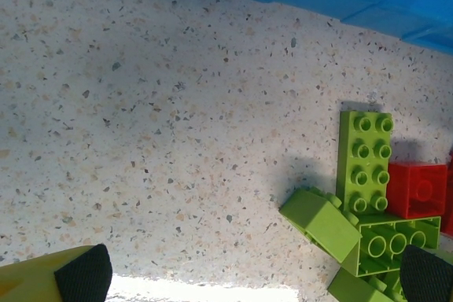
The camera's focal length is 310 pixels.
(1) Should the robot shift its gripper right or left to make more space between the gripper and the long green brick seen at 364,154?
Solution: left
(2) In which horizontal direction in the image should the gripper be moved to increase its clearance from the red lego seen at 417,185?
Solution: left
